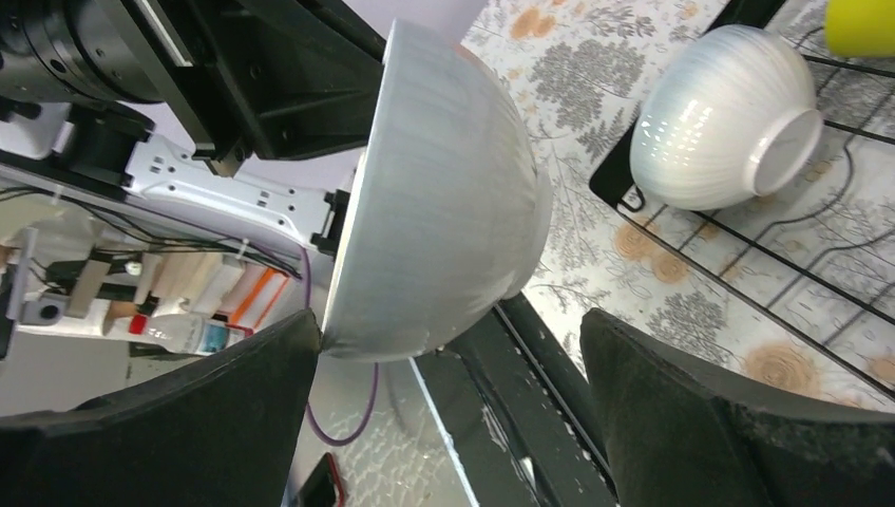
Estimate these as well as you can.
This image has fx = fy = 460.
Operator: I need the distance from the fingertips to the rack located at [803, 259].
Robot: Approximately 28.1 cm.
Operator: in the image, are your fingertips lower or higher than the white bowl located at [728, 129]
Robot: In the image, the fingertips appear lower than the white bowl located at [728, 129].
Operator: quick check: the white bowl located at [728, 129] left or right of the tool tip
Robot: Hmm, right.
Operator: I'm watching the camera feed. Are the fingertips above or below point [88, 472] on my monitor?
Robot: The fingertips appear above point [88, 472] in the frame.
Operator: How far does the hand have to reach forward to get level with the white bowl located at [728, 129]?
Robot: I'd say 13.9 cm.
